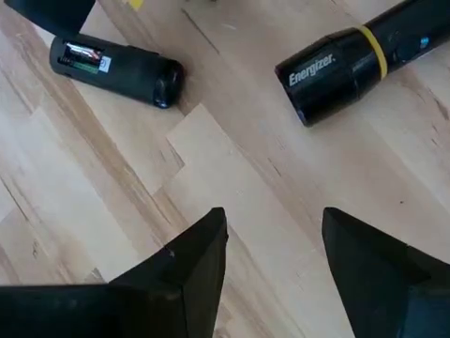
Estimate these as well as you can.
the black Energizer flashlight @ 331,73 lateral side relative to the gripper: right
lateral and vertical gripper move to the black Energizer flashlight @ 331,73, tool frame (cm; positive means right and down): [3.9, -4.5]
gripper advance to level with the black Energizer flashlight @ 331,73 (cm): 9.5
